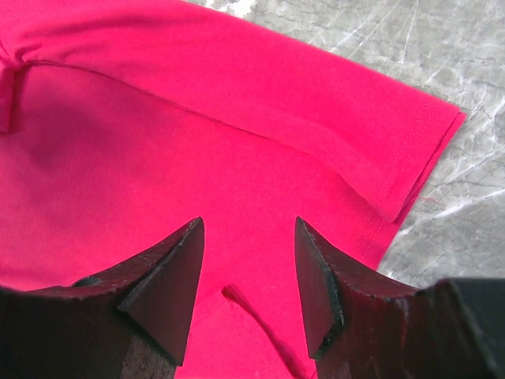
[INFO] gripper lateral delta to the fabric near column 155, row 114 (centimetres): 8.6 to the left
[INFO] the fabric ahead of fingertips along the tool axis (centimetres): 13.9
